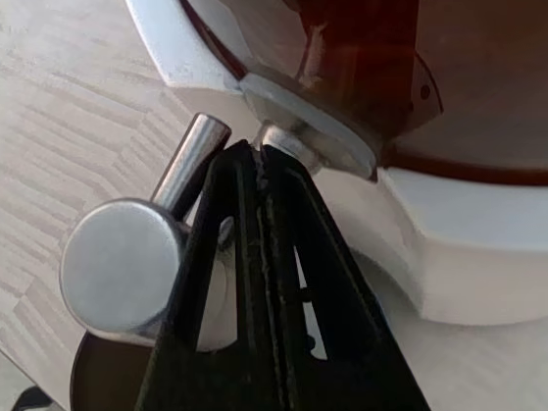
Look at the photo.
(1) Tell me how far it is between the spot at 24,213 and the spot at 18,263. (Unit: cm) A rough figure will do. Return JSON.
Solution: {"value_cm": 3}
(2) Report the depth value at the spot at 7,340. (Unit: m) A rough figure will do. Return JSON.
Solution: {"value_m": 0.41}
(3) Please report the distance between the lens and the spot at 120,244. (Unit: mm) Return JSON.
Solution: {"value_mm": 109}
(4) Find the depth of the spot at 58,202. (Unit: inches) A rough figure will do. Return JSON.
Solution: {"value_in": 17}
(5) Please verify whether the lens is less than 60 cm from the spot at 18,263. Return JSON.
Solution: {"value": true}
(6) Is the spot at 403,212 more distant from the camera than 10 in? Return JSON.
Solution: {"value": false}
